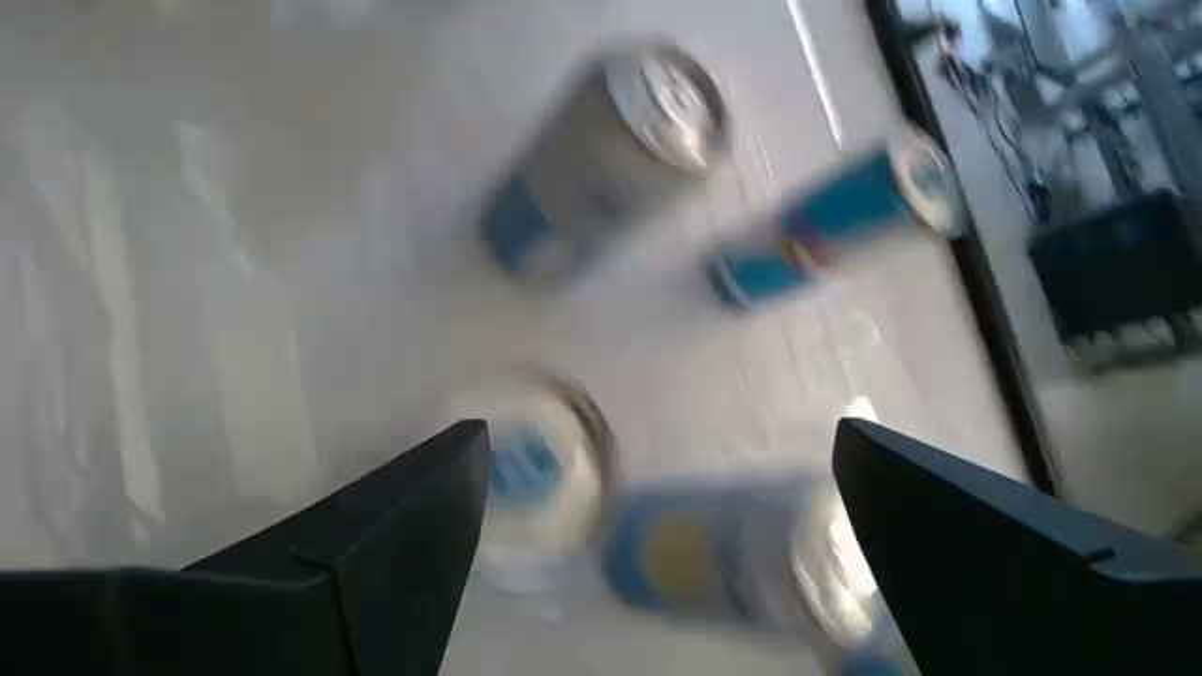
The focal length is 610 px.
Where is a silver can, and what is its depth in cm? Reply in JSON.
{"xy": [631, 143], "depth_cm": 21.1}
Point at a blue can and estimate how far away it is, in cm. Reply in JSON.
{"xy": [894, 186], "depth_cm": 27.3}
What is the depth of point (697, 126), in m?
0.229
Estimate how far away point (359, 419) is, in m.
0.255
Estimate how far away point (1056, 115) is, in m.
2.665
